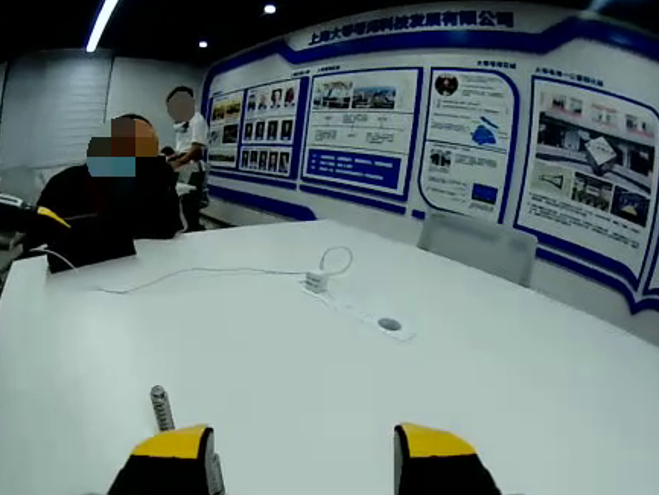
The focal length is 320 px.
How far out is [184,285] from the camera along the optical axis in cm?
55.6

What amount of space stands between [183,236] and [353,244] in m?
0.528

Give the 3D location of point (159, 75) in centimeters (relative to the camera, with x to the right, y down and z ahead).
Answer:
(-250.4, -270.8, 388.7)

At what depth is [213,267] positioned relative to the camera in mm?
668

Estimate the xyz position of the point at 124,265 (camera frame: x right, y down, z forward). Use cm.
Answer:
(-45.2, 3.1, 60.5)

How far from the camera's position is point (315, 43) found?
276.3 centimetres

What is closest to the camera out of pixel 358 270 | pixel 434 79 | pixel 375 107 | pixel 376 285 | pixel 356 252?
pixel 376 285

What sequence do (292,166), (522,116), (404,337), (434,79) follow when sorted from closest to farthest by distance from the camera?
(404,337) < (522,116) < (434,79) < (292,166)

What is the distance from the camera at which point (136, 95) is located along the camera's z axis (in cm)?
372.6

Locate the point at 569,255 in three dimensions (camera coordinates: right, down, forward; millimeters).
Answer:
(1492, 4, 1581)

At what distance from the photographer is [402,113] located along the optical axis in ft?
7.486

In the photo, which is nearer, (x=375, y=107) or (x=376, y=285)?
(x=376, y=285)

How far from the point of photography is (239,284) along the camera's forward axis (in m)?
0.603

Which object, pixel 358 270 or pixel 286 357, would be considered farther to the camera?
pixel 358 270

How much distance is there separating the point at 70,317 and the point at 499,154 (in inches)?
87.87

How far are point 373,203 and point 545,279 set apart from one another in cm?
145.0

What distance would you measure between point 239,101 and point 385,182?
242.3cm

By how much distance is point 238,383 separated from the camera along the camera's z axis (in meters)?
0.328

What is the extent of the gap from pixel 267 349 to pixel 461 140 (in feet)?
6.833

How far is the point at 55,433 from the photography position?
180 millimetres

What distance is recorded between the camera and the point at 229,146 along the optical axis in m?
3.987

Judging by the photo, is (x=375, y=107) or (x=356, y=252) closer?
(x=356, y=252)

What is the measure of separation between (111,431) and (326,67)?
123.56 inches
